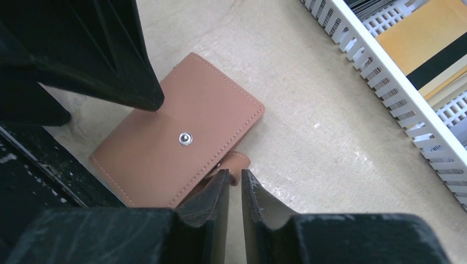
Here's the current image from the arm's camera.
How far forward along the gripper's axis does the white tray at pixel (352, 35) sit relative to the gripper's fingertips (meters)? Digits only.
0.092
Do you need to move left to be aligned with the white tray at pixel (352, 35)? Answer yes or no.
no
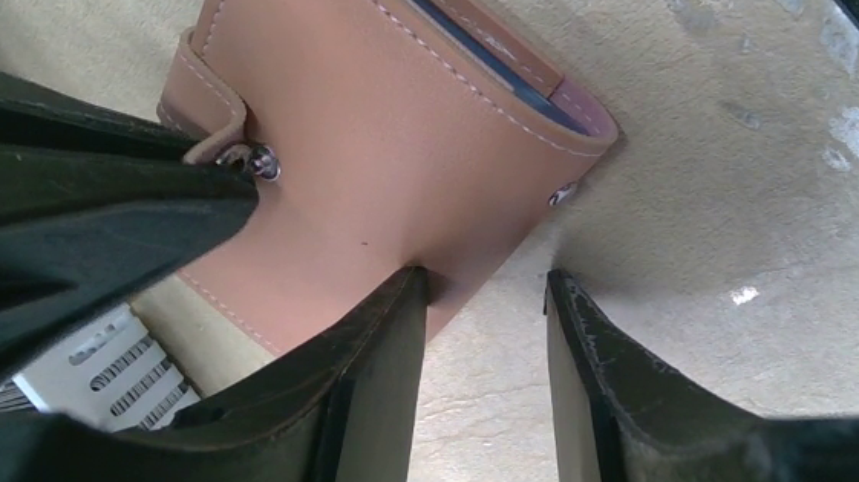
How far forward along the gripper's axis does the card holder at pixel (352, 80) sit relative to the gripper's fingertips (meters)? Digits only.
0.016
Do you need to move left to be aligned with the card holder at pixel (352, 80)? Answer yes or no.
yes
